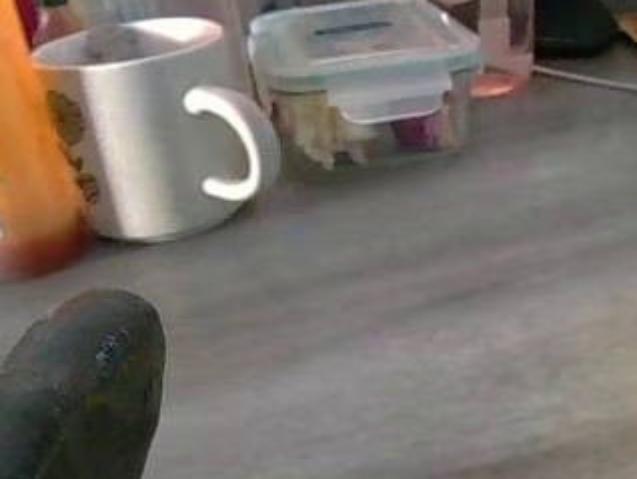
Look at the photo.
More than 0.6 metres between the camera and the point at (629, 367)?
No.

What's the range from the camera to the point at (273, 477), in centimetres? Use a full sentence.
In camera coordinates, the point at (273, 477) has a depth of 22.3 centimetres.

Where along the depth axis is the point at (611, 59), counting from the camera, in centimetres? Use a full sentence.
Measured from the camera, the point at (611, 59) is 53.9 centimetres away.

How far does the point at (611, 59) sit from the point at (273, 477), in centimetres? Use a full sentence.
The segment joining the point at (273, 477) and the point at (611, 59) has a length of 42.3 centimetres.

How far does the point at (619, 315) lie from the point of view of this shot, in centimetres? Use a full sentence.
In camera coordinates, the point at (619, 315) has a depth of 26.7 centimetres.

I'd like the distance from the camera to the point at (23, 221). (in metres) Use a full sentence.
In camera coordinates, the point at (23, 221) has a depth of 0.345 metres.

